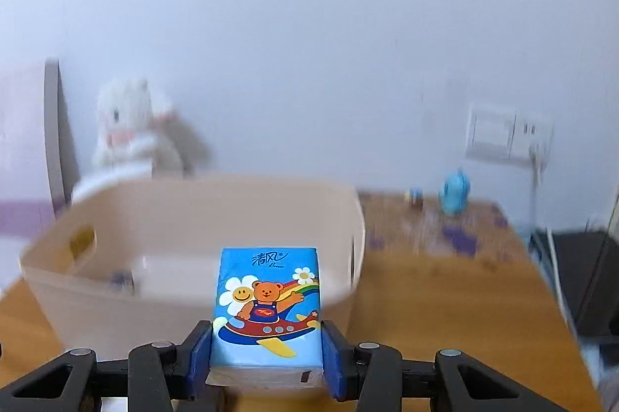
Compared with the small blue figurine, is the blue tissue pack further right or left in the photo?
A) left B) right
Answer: A
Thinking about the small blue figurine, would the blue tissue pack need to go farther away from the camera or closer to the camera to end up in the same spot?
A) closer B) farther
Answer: B
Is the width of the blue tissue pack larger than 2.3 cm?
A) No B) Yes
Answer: B
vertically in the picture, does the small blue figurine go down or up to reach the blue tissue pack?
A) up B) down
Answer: B
